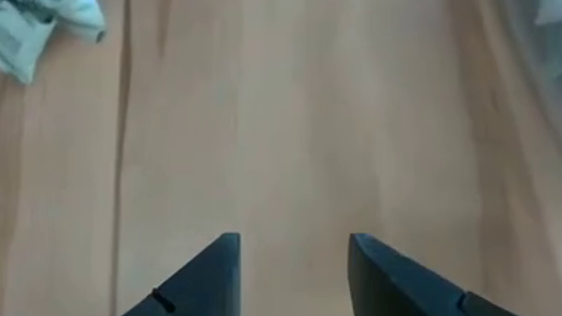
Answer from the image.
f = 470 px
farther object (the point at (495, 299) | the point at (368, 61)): the point at (368, 61)
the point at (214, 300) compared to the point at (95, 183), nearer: the point at (214, 300)
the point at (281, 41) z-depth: 17 cm
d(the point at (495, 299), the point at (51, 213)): 14 cm
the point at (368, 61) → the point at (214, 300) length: 12 cm
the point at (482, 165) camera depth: 16 cm
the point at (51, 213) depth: 15 cm
